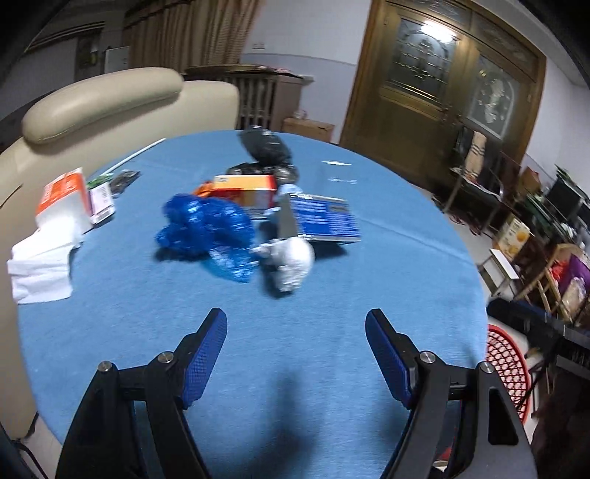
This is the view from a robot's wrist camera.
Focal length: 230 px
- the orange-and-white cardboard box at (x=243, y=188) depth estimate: 277 mm
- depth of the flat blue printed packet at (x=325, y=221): 246 mm
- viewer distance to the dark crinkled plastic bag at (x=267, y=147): 322 mm
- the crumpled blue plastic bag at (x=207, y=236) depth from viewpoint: 218 mm
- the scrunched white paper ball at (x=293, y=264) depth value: 200 mm
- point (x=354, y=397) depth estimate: 157 mm
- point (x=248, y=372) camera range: 163 mm
